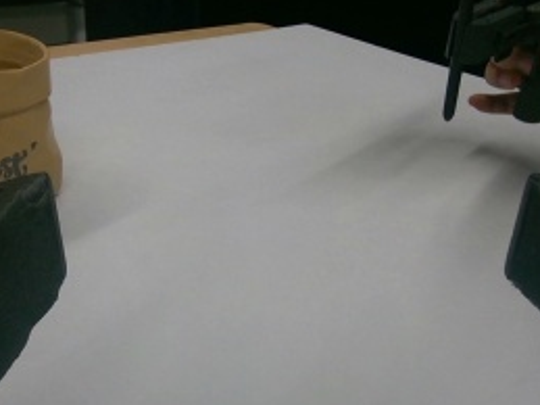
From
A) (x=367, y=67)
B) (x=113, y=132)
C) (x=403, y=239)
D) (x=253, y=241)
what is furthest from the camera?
(x=367, y=67)

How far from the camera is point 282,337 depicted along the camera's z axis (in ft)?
0.62

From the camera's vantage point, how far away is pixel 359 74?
1.775ft

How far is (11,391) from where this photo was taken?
0.15 meters

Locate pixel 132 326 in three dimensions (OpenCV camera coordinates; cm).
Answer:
(-5.6, 5.0, 18.1)

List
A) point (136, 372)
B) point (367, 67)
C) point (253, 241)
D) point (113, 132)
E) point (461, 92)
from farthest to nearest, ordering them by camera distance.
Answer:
point (367, 67)
point (461, 92)
point (113, 132)
point (253, 241)
point (136, 372)

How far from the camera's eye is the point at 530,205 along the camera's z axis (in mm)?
82

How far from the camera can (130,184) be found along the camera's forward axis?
0.881 feet

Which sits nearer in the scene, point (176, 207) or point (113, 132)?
point (176, 207)

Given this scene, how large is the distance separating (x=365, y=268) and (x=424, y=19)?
960mm

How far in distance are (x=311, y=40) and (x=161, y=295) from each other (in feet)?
1.76

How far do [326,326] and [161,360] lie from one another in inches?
2.82

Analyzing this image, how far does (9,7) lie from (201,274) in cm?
183.9

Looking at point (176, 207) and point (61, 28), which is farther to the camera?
point (61, 28)

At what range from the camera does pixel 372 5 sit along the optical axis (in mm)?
1132

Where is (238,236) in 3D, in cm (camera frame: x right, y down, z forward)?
(-1.7, 1.9, 24.3)

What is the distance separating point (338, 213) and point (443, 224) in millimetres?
67

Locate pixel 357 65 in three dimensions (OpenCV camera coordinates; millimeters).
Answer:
(110, -172, 575)

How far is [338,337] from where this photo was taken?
0.636ft

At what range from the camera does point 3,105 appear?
7.64 inches

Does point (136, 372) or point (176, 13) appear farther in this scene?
point (176, 13)

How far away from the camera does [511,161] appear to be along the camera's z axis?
0.39 meters

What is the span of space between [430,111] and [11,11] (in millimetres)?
1714
